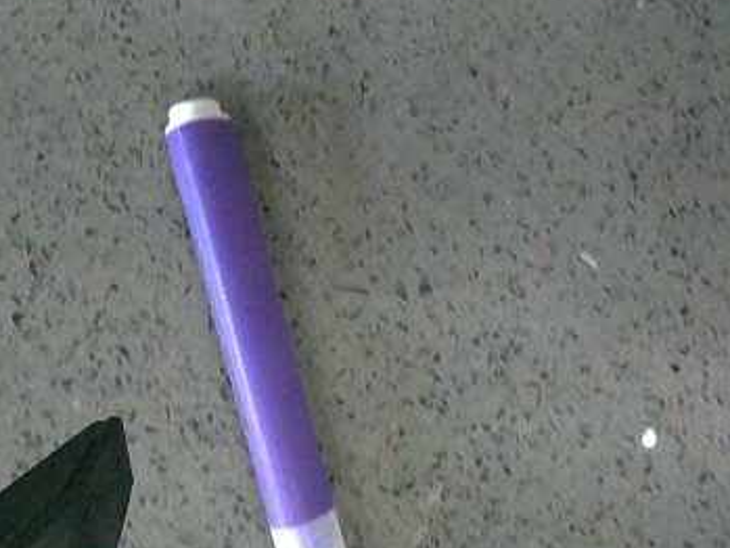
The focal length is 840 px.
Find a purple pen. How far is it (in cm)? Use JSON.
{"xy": [203, 151], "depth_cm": 18.4}
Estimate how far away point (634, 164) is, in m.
0.198
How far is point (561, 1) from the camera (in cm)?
20.0
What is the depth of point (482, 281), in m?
0.196
